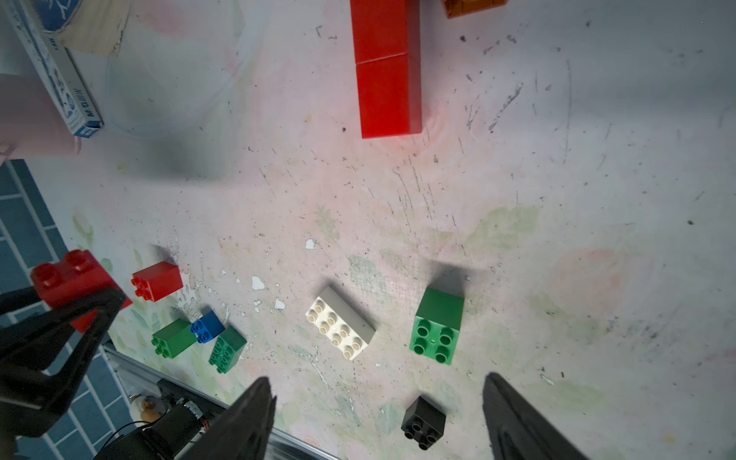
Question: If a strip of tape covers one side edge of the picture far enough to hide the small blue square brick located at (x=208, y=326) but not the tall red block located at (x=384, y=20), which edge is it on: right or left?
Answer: Left.

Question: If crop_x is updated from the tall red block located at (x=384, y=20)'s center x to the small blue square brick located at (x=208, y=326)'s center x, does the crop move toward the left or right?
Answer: Left.

